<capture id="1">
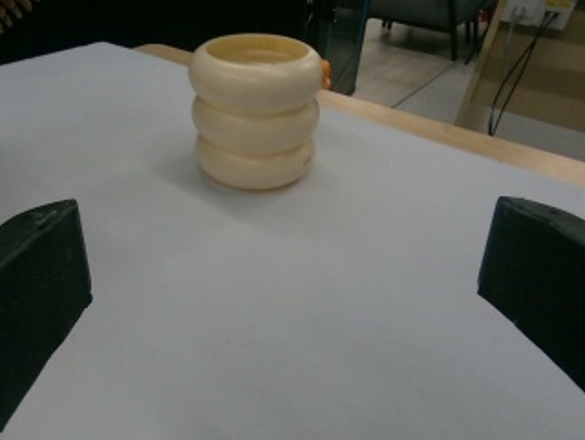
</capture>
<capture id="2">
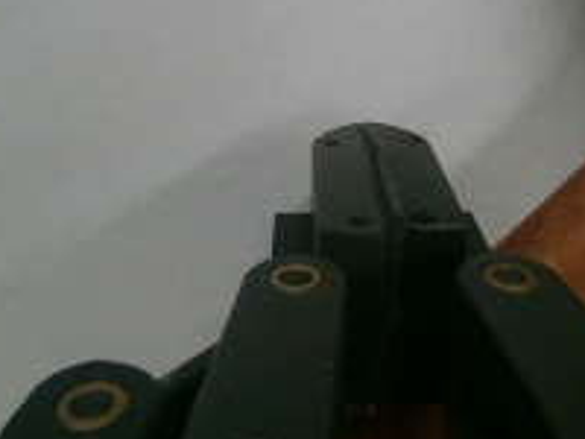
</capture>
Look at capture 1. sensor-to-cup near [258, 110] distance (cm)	28.0
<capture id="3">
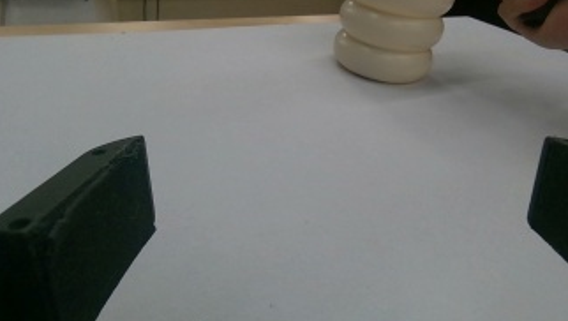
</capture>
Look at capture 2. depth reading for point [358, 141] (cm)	11.0
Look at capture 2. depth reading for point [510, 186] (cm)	12.3
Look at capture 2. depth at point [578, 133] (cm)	12.5
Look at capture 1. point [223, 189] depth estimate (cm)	32.4
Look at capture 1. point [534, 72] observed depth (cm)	136.2
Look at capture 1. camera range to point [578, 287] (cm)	7.5
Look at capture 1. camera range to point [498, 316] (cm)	24.5
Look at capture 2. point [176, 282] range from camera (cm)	11.6
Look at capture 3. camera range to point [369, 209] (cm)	22.0
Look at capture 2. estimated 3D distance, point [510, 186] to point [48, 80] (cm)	9.2
